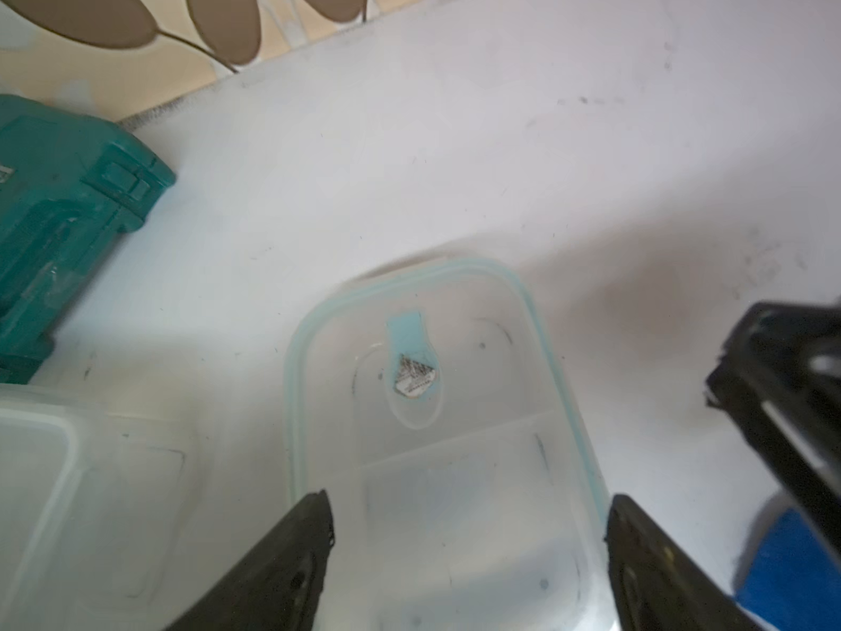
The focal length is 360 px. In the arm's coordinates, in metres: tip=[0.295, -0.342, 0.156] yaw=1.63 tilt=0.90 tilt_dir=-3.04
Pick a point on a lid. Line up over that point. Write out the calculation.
Lid: at (435, 428)
Going straight down, the gripper lands at: (480, 498)
Offset right in the picture ≈ -0.029 m
Offset up in the picture ≈ 0.038 m
Picture right, in the arm's axes = (cos(yaw), sin(yaw)) = (cos(1.63), sin(1.63)) = (-0.059, 0.998)
Picture up, in the arm's axes = (-sin(yaw), cos(yaw)) = (-0.998, -0.059)
Move = offset right · picture right + offset up · picture up = -0.029 · (-0.059, 0.998) + 0.038 · (-0.998, -0.059) = (-0.036, -0.031) m
Goal = tip + move = (0.295, -0.342) + (-0.036, -0.031) = (0.259, -0.373) m
Length of the move = √((-0.036)² + (-0.031)²) = 0.048 m
Already lined up (within 0.02 m)? 0.048 ≥ 0.02, so no
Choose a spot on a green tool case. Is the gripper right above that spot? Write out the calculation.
Green tool case: at (63, 183)
Going straight down, the gripper lands at: (480, 498)
Offset right in the picture ≈ -0.319 m
Offset up in the picture ≈ 0.207 m
Picture right, in the arm's axes = (cos(yaw), sin(yaw)) = (cos(1.63), sin(1.63)) = (-0.059, 0.998)
Picture up, in the arm's axes = (-sin(yaw), cos(yaw)) = (-0.998, -0.059)
Move = offset right · picture right + offset up · picture up = -0.319 · (-0.059, 0.998) + 0.207 · (-0.998, -0.059) = (-0.188, -0.331) m
Goal = tip + move = (0.295, -0.342) + (-0.188, -0.331) = (0.107, -0.673) m
Length of the move = √((-0.188)² + (-0.331)²) = 0.381 m
Lined up (within 0.02 m)? 0.381 ≥ 0.02, so no
